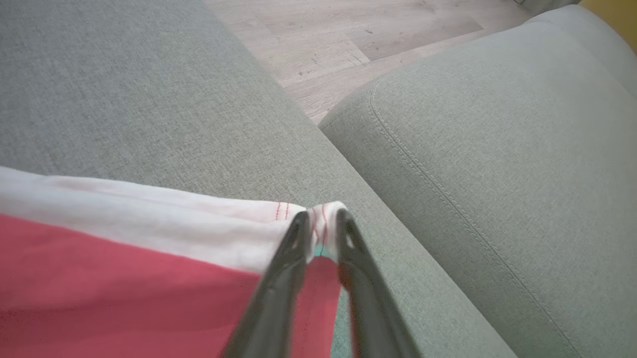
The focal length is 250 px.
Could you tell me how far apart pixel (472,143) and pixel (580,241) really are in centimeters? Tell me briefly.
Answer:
About 17 centimeters apart.
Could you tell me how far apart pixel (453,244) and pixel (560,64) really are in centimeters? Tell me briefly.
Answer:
About 57 centimeters apart.
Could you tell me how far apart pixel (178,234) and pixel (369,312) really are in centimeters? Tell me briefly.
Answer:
About 10 centimeters apart.
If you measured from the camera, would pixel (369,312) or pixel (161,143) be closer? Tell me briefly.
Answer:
Pixel (369,312) sits closer.
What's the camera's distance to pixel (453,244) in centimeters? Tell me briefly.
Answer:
Around 28 centimeters.
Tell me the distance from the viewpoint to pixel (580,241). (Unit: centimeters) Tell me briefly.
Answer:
About 27 centimeters.
